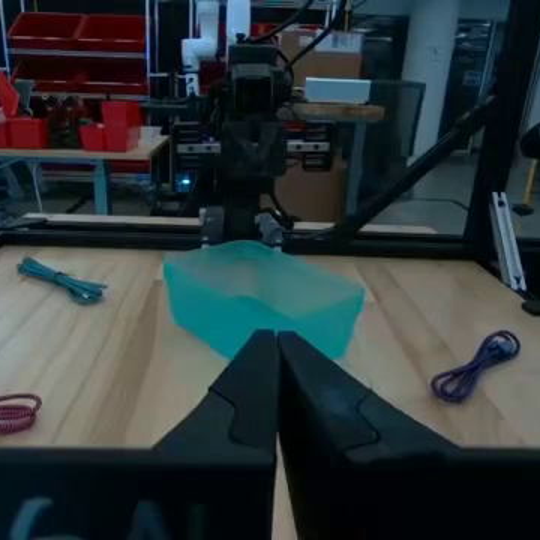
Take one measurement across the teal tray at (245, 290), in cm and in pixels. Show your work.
Actual span ~ 19.7 cm
Edge pixels: (170, 300), (363, 300)
Span in pixels = 363 - 170 = 193 px
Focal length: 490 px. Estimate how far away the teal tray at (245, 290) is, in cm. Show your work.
Distance from the camera = focal length * actual span / span in pixels = 490 * 19.7 / 193 = 50.0 cm
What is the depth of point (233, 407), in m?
0.070
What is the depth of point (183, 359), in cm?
46.0
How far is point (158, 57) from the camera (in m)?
4.328
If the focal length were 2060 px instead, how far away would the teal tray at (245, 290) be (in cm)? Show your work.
Distance from the camera = focal length * actual span / span in pixels = 2060 * 19.7 / 193 = 210.3 cm
